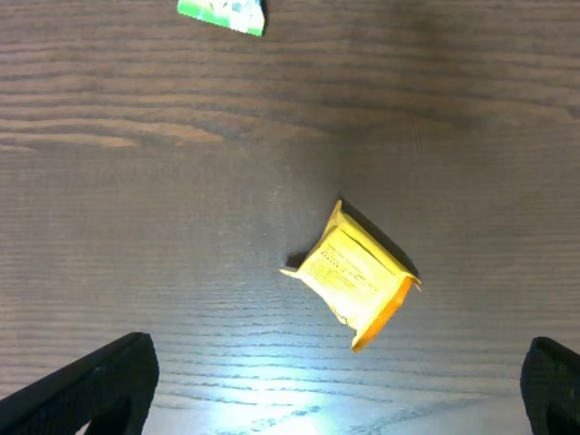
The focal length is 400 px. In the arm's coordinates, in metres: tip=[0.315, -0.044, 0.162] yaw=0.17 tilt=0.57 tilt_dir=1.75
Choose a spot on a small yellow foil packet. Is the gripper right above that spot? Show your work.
Small yellow foil packet: at (351, 271)
Where the gripper would land: (336, 298)
Offset right in the image: about 0.009 m
Offset up in the image: about 0.017 m
Image right, in the arm's axes = (cos(yaw), sin(yaw)) = (cos(0.17), sin(0.17)) = (0.986, 0.169)
Image up, in the arm's axes = (-sin(yaw), cos(yaw)) = (-0.169, 0.986)
Move = offset right * image right + offset up * image up = 0.009 * (0.986, 0.169) + 0.017 * (-0.169, 0.986) = (0.006, 0.018) m
Target = tip + move = (0.315, -0.044) + (0.006, 0.018) = (0.321, -0.026) m
Distance to move = sqrt(0.006^2 + 0.018^2) = 0.019 m
Lined up (within 0.02 m)? 0.019 < 0.02, so yes
